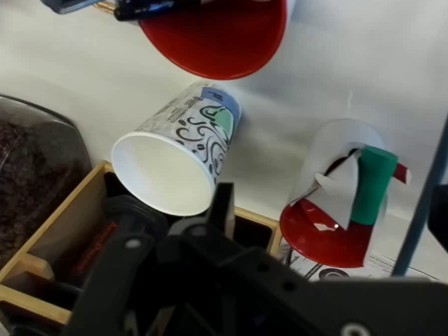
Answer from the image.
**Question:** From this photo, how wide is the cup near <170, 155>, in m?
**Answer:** About 0.072 m.

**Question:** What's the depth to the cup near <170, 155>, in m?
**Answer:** About 0.282 m.

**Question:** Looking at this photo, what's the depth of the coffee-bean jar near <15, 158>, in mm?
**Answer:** About 368 mm.

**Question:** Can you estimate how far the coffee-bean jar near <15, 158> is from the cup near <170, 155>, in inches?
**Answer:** About 7.8 in.

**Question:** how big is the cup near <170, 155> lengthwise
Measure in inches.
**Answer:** About 4.6 in.

